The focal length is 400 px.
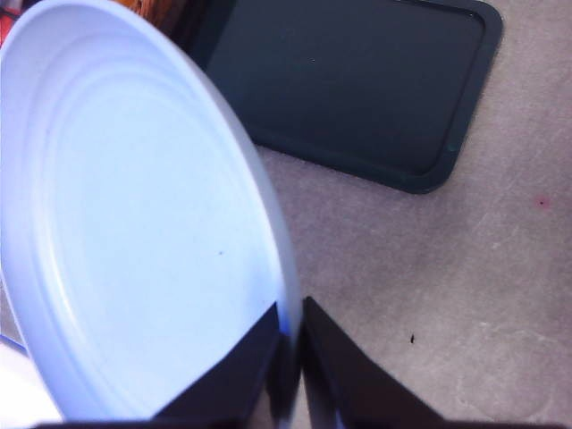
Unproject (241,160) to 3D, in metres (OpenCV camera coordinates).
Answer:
(-0.011, -0.011, 0.085)

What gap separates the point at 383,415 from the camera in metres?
0.07

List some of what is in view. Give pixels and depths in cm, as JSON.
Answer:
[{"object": "plate", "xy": [134, 233], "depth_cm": 15.1}, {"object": "tray", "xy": [357, 80], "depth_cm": 33.1}]

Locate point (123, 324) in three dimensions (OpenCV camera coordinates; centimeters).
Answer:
(-7.1, 4.7, 16.9)

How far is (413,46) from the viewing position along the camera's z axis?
0.33m

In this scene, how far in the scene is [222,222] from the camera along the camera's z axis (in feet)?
0.40

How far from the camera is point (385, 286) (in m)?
0.29

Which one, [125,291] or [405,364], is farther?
[405,364]

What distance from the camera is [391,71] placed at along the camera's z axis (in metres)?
0.33

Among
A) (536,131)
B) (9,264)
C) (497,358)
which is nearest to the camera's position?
(9,264)

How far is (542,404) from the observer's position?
0.26m

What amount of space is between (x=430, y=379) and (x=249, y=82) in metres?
0.27

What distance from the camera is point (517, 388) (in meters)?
0.27

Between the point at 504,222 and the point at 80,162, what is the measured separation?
0.27m

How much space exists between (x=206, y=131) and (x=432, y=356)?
0.780ft

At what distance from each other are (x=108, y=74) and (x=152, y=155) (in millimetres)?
30

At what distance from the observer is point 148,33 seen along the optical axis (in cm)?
9.7

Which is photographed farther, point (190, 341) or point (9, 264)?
point (9, 264)
